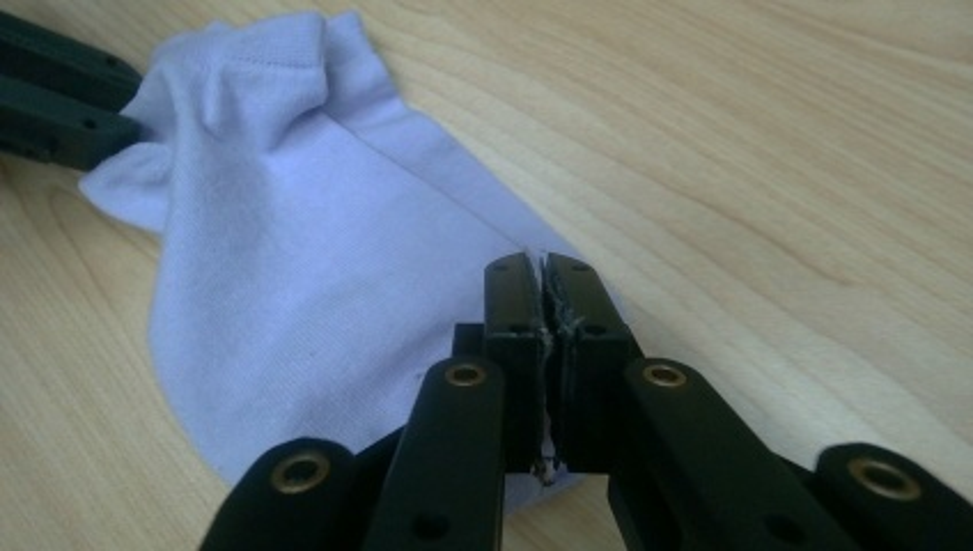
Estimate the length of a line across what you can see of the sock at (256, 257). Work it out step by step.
Physical span ≈ 9.8 cm
Opposite edges: (152, 354), (411, 113)
Span in pixels = √((411 − 152)² + (354 − 113)²) = 354 px
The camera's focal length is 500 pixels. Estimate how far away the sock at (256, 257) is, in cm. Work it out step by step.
Depth = focal length × physical span ÷ span in pixels = 500 × 9.8 ÷ 354 = 13.8 cm
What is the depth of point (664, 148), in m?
0.150
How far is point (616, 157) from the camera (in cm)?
15.1
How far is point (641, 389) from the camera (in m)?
0.069
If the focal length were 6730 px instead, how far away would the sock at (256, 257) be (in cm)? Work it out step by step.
Depth = focal length × physical span ÷ span in pixels = 6730 × 9.8 ÷ 354 = 186.3 cm
